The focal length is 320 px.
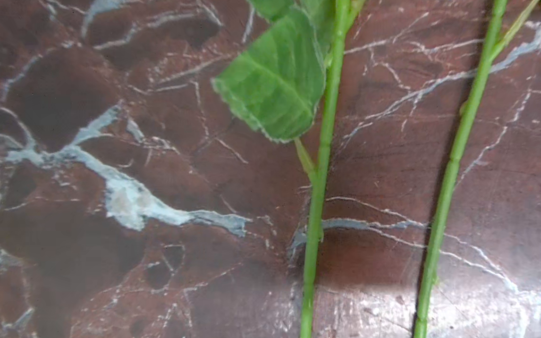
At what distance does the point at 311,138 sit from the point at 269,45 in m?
0.06

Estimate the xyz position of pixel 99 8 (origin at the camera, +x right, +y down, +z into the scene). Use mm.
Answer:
(-70, -65, 160)

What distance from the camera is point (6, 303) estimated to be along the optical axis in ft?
0.60

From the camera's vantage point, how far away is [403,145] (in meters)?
0.13

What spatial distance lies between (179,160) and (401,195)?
100 millimetres

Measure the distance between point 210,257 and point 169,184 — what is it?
3.6 centimetres

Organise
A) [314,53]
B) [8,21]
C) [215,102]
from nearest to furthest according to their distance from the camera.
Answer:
1. [314,53]
2. [215,102]
3. [8,21]

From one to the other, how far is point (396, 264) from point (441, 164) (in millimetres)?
46

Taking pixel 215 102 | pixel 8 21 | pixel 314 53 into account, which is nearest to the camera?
pixel 314 53

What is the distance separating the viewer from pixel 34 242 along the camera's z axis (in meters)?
0.18

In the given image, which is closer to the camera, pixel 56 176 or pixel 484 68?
pixel 484 68

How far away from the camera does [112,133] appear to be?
163 mm

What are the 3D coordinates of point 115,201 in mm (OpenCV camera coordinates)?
(-68, 14, 165)

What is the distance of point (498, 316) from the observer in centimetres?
12.2

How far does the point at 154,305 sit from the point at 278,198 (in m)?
0.08

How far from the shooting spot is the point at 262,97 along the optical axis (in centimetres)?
8.1

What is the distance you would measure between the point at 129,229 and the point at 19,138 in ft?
0.20

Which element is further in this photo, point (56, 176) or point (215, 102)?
point (56, 176)

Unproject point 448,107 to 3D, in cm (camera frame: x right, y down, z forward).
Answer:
(7.6, -2.5, 12.3)

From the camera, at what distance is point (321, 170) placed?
12.5cm

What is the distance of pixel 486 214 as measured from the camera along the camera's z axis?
0.12 meters

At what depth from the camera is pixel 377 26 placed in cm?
12.9

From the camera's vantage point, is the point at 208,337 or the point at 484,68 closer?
the point at 484,68
